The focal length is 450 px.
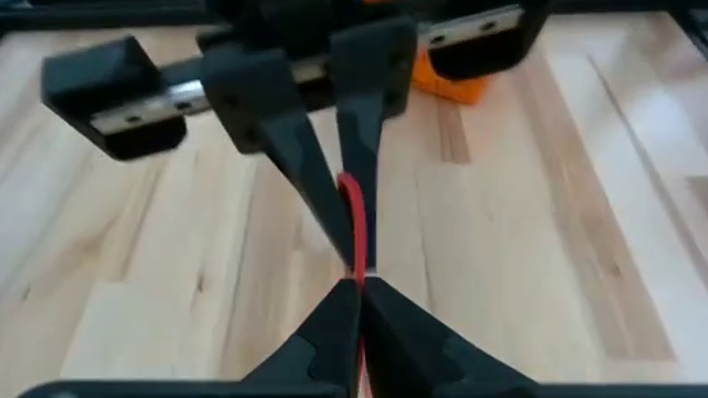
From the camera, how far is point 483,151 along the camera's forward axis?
14.12 inches

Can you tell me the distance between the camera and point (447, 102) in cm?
39.8

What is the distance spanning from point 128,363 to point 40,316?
0.07 meters

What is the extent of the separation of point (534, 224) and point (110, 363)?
0.29 meters

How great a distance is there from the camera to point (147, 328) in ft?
0.86

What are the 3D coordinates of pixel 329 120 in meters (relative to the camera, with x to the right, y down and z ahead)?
(-0.022, -0.067, 0.386)

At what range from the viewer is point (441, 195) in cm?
33.0

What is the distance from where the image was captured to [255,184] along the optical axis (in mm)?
338

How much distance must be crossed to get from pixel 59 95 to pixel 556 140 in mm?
342

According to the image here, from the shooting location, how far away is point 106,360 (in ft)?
0.81

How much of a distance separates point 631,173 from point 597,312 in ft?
0.42

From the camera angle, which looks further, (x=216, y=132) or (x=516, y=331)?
(x=216, y=132)

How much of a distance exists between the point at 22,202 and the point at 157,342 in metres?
0.18

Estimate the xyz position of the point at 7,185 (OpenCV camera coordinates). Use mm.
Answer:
(-280, -11, 339)

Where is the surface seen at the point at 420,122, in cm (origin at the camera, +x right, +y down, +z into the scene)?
(5.5, -6.3, 38.1)

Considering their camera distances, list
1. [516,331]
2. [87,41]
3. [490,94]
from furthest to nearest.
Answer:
1. [87,41]
2. [490,94]
3. [516,331]

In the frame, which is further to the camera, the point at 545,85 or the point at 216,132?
the point at 545,85

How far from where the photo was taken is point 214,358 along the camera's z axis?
250 mm

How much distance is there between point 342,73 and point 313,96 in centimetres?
3.1

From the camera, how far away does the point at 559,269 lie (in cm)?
29.0

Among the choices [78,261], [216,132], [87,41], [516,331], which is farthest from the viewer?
[87,41]

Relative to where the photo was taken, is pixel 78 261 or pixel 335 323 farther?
pixel 78 261

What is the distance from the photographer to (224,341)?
0.26m
